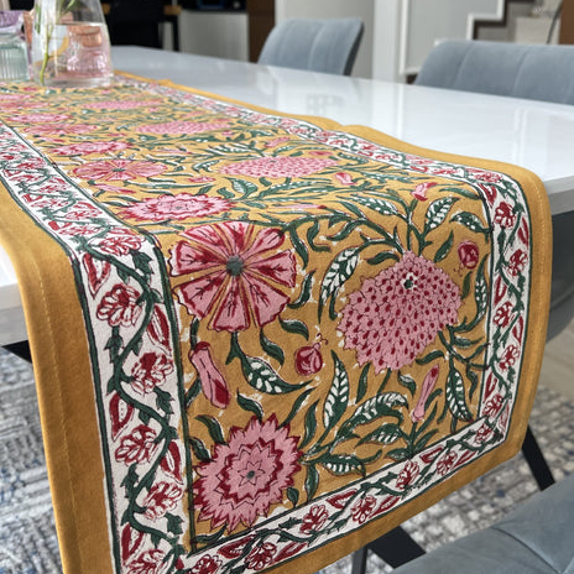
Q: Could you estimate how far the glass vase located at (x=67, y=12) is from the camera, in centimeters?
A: Depth: 149.7 cm.
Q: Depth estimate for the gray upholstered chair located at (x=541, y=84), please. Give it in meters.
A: Depth: 1.596 m.
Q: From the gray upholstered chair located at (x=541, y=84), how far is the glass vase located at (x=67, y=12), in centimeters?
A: Around 76.0 cm, point to point.
